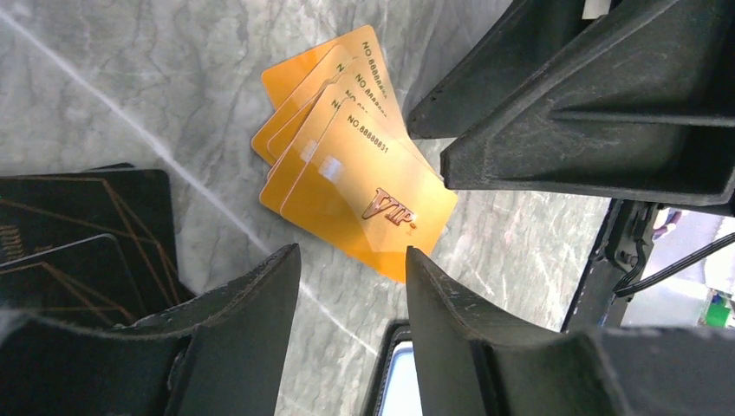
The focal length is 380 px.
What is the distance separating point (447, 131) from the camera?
173 millimetres

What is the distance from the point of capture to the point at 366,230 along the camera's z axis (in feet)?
0.553

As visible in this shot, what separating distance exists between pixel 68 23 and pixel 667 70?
166 millimetres

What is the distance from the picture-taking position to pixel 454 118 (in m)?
0.171

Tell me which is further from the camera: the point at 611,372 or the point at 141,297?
the point at 141,297

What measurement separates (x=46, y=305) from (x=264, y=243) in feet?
0.219

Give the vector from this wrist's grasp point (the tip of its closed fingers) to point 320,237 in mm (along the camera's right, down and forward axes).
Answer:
(-13, -6, 7)

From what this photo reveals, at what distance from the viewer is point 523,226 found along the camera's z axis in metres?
0.251

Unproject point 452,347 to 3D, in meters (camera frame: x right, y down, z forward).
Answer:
(0.016, 0.026, 0.070)

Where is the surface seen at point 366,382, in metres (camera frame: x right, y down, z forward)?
(0.000, 0.089, 0.193)

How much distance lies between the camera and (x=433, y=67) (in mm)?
177

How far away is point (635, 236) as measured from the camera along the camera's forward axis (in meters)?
0.348

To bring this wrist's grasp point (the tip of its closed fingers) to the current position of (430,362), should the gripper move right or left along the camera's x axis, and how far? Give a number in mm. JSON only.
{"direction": "right", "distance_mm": 22}

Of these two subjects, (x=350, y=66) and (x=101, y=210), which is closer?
(x=101, y=210)

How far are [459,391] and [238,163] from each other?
0.104 meters

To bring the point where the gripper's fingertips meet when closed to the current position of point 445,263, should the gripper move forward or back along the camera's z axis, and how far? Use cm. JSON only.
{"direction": "forward", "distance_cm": 6.2}

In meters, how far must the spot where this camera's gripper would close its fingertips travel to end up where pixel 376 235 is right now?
0.026

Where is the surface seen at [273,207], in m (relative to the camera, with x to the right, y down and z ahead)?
(-0.035, -0.001, 0.143)

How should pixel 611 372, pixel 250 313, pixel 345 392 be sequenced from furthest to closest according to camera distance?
pixel 345 392, pixel 250 313, pixel 611 372

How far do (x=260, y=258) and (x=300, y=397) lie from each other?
72 millimetres

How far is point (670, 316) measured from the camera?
0.531 meters

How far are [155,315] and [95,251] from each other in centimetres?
4.9

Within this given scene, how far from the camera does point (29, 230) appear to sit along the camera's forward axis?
0.330ft

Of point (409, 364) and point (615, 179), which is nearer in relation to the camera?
point (615, 179)

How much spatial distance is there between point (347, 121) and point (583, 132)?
0.085 m

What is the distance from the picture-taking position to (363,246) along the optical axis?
170mm

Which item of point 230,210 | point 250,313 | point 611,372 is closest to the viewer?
point 611,372
